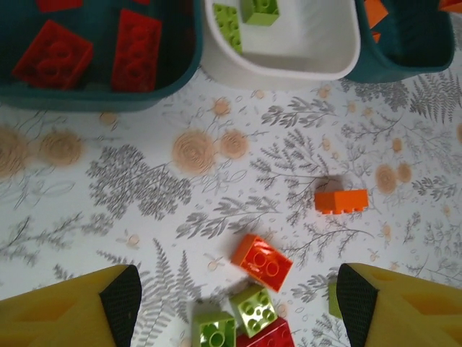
1. How should the TCP move vertically in its camera image, up or down, to point straight at the red brick @ (264, 336)?
down
2. Do you know how far the fingertips are from the orange square @ (262, 262)? A rough figure will do.
17 cm
3. In which lateral direction, left or right, does the red brick @ (264, 336) sit relative to the gripper?
right
